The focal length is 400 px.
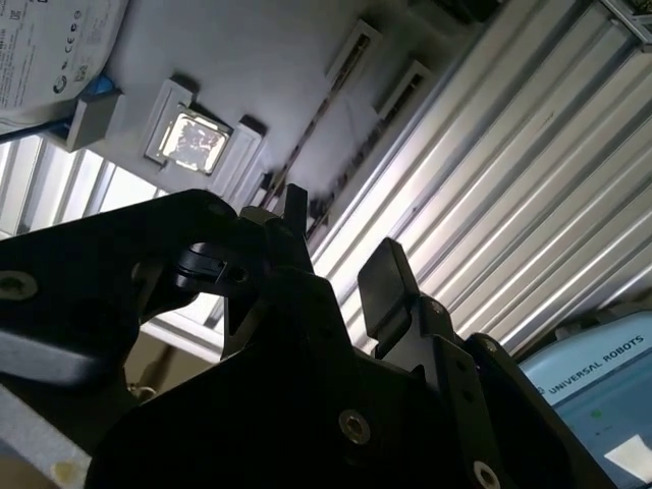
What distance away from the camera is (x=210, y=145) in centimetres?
25.3

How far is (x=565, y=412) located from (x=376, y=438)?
359 millimetres

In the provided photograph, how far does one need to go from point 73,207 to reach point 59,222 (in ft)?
0.063

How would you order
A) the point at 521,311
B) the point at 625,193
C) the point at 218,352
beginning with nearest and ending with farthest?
1. the point at 625,193
2. the point at 521,311
3. the point at 218,352

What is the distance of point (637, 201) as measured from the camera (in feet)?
0.922

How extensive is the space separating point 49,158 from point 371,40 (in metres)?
0.229

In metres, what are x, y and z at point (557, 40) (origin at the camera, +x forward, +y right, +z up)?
(0.234, 0.136, 0.120)

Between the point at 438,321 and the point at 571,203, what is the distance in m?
0.228

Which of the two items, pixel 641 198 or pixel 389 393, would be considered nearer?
pixel 389 393

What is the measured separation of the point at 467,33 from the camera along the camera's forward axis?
0.229 metres

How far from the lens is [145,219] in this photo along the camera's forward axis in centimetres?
9.0

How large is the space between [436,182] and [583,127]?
9.8 centimetres

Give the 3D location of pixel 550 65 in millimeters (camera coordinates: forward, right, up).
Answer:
(240, 136, 108)

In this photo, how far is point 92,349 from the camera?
6.1 centimetres

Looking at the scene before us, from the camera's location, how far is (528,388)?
0.320 feet

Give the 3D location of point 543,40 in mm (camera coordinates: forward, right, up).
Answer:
(234, 128, 120)

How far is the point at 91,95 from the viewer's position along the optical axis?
22.5cm

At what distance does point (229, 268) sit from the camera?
9.8 cm

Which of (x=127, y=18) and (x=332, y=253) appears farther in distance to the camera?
(x=332, y=253)

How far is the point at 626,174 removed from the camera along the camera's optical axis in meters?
0.272

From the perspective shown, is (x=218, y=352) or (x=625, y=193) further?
(x=218, y=352)

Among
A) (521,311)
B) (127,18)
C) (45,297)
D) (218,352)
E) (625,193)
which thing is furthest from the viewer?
(218,352)

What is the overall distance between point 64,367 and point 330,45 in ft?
0.717
